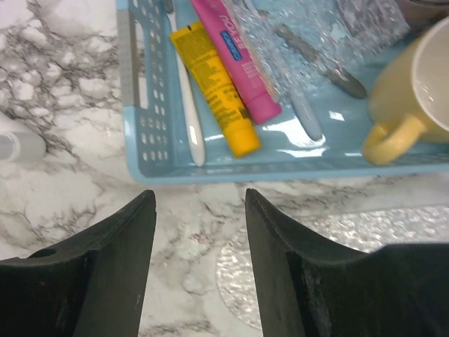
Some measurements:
(1) is the yellow tube located at (217, 89) right of the gripper? Yes or no?
Solution: yes
(2) From the camera's view, to reach the blue basket located at (138, 127), which way must the yellow tube located at (217, 89) travel horizontally?
Solution: left
(3) With the pale brush located at (187, 89) held fixed, is a leftward move what the gripper needs to line up with it? Yes or no?
Solution: yes
(4) Is advancing the gripper 0.2m enough to take its fingertips past the blue basket located at (138, 127)? Yes or no?
Solution: yes
